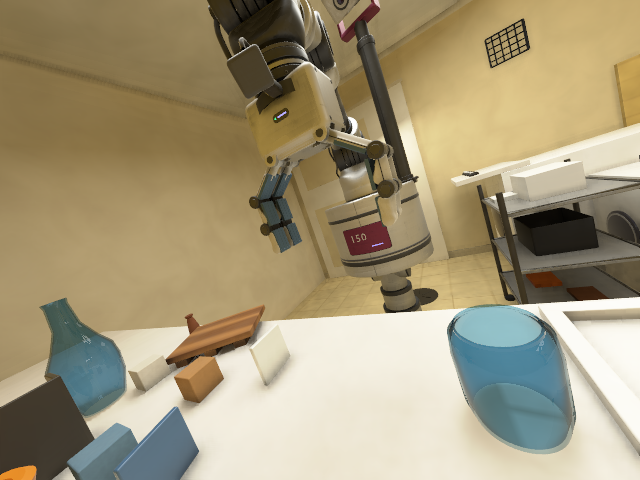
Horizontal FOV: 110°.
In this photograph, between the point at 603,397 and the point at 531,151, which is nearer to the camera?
the point at 603,397

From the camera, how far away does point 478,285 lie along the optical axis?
6.991ft

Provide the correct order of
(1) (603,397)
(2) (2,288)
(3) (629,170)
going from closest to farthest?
(1) (603,397) → (2) (2,288) → (3) (629,170)

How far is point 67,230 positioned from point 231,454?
1.934 metres

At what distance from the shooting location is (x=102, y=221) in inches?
63.10

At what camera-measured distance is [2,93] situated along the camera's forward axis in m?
1.350

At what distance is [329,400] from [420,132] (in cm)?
313.3

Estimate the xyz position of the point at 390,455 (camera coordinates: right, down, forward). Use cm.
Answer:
(6.9, 21.1, 22.1)

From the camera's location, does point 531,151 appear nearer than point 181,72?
No

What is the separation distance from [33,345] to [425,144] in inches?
145.13

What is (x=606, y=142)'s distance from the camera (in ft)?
4.830

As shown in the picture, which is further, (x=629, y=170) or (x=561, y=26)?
(x=561, y=26)

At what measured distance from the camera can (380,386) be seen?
0.992 feet

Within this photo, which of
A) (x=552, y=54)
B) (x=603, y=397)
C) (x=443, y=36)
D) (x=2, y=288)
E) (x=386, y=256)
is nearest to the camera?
(x=603, y=397)

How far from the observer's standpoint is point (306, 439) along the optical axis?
0.872ft

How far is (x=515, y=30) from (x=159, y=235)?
3.804 meters

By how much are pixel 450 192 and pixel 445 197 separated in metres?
0.078

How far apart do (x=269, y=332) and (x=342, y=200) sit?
3101 mm

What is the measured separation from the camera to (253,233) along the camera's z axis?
2784 millimetres

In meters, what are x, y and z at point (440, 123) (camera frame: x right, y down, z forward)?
(1.411, -1.364, 2.646)

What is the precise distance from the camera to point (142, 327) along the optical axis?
1657mm

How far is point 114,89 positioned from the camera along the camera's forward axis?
1.858 meters

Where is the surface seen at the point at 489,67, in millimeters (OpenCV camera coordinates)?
(1753, -1784, 2338)
